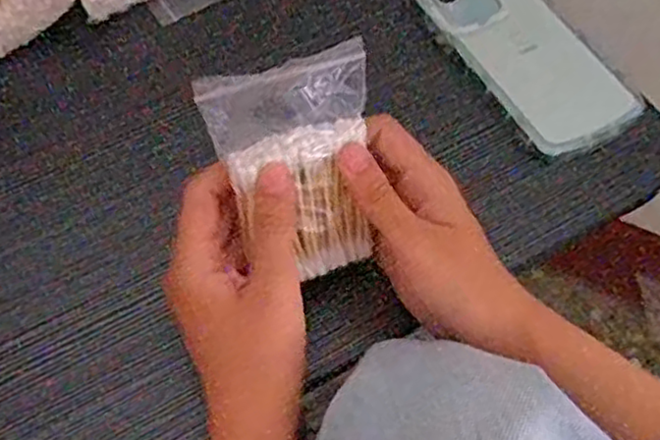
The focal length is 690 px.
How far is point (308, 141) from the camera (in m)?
0.313
